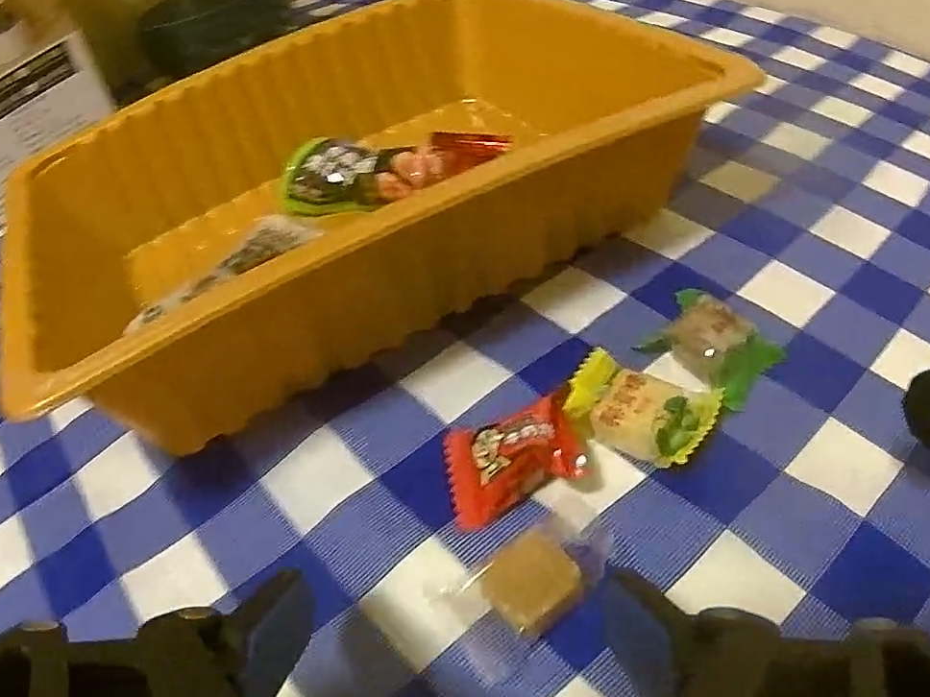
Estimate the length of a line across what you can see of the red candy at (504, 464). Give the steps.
Actual span ≈ 3.8 cm
Endpoints: (450, 484), (579, 438)
Apparent span = √((579 − 450)² + (484 − 438)²) = 137 px
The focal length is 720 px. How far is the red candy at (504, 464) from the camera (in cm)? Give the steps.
Distance = focal length × actual span / apparent span = 720 × 3.8 / 137 = 20.0 cm
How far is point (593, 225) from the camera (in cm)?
25.6
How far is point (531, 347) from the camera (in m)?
0.235
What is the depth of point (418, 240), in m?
0.206
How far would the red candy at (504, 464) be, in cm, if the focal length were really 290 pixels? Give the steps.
Distance = focal length × actual span / apparent span = 290 × 3.8 / 137 = 8.0 cm
